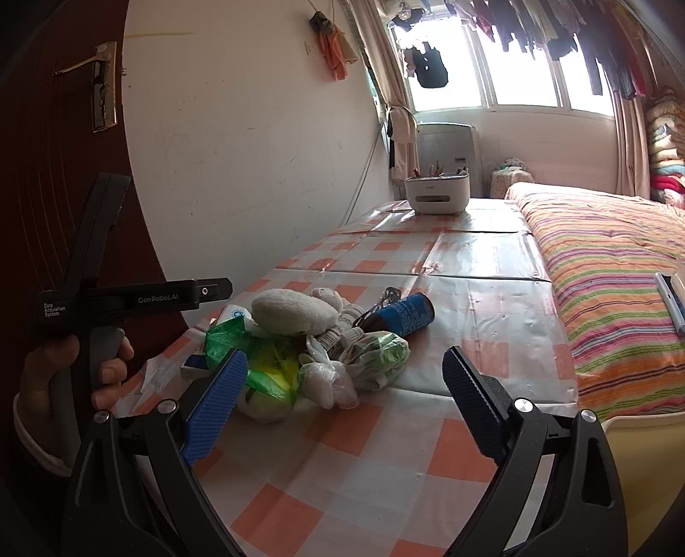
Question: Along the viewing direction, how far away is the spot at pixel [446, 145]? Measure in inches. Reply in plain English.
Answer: The image puts the spot at pixel [446, 145] at a depth of 71 inches.

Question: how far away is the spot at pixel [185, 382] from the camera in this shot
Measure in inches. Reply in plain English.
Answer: The range from the camera to the spot at pixel [185, 382] is 11 inches.

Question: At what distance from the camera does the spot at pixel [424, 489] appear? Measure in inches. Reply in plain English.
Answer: In this image, the depth of the spot at pixel [424, 489] is roughly 6 inches.

